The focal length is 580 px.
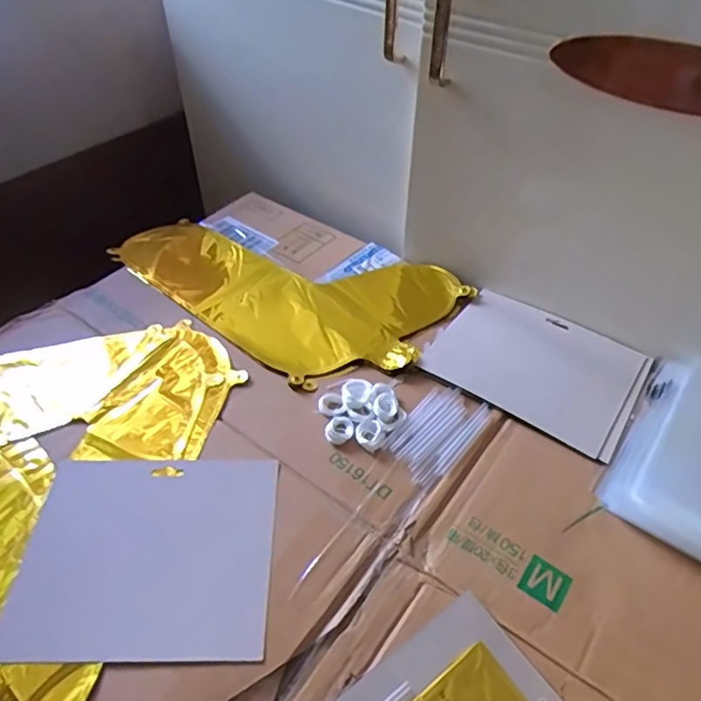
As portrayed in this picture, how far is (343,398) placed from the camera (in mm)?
566

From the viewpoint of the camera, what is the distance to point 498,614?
0.43m

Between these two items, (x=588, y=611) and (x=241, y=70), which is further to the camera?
(x=241, y=70)

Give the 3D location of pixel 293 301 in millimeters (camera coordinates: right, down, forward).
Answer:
(-66, -57, 673)

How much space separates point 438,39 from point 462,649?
1.725 ft

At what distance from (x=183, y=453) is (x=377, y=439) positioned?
0.18m

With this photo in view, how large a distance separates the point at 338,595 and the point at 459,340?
306 millimetres

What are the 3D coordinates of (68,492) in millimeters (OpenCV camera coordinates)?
(-246, 123, 505)

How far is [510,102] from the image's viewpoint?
2.021 feet

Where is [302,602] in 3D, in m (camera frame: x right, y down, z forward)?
(-0.037, 0.191, 0.440)

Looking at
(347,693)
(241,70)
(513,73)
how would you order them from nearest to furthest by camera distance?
1. (347,693)
2. (513,73)
3. (241,70)

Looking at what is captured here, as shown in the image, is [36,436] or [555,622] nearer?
[555,622]

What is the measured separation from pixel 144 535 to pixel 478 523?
287 millimetres

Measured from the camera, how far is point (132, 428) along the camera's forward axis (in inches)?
21.39

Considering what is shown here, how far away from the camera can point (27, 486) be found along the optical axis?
19.88 inches

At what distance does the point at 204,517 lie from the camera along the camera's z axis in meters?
0.51

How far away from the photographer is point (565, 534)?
19.00 inches

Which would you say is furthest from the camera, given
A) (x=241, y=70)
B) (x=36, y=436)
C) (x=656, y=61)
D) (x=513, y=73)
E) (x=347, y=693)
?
(x=241, y=70)

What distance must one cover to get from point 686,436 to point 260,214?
59.2 centimetres

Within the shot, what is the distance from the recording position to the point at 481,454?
53.4cm

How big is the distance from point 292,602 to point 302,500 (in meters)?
0.09

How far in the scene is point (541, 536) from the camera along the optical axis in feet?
1.58
